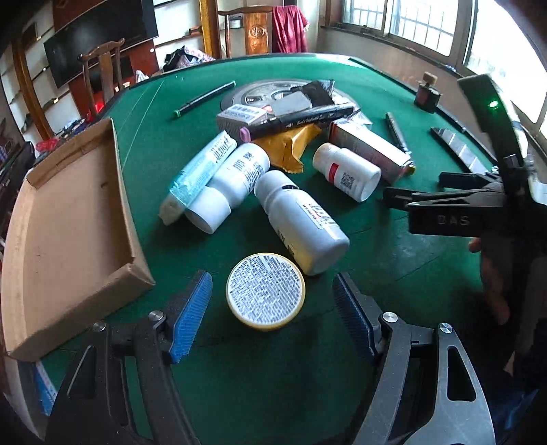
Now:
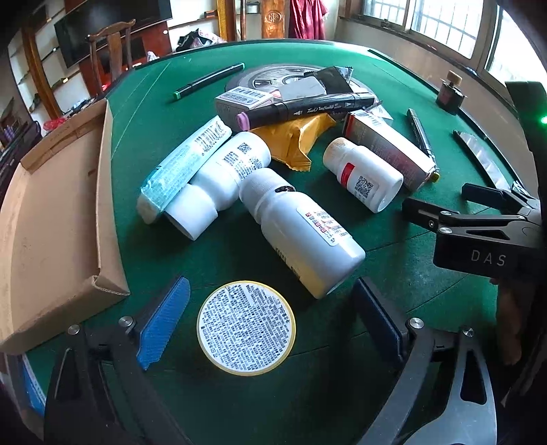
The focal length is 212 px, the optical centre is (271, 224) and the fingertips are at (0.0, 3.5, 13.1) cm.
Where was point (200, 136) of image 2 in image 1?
[213, 147]
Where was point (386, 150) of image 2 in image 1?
[365, 151]
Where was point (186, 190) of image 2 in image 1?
[205, 191]
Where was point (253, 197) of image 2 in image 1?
[264, 193]
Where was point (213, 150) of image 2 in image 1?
[224, 158]
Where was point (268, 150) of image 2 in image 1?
[267, 157]
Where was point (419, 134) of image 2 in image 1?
[396, 134]
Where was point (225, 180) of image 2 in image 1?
[235, 183]
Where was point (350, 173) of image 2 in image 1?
[335, 171]
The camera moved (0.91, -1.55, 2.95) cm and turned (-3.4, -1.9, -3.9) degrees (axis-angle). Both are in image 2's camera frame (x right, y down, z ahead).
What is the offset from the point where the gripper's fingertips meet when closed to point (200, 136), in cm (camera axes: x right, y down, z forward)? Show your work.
In image 1: (213, 147)
Lens distortion: too large to triangulate
Depth by eye ~ 11.8 cm
Right of the camera ~ -4.4 cm
Down from the camera ~ -5.4 cm
From the fingertips = (right, down, depth) - fingertips = (-4.4, -5.4, 11.8) - (0.0, 3.5, 13.1) = (-4.4, -8.9, -1.3) cm
Is that point where the fingertips would close? no
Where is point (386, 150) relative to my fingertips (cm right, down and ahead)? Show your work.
In image 1: (365, 151)
Lens distortion: too large to triangulate
Depth by eye ~ 15.8 cm
Right of the camera ~ 10.1 cm
Down from the camera ~ -6.5 cm
From the fingertips = (right, down, depth) - fingertips = (10.1, -6.5, 15.8) - (0.0, 3.5, 13.1) = (10.1, -10.0, 2.7) cm
Is that point where the fingertips would close? no
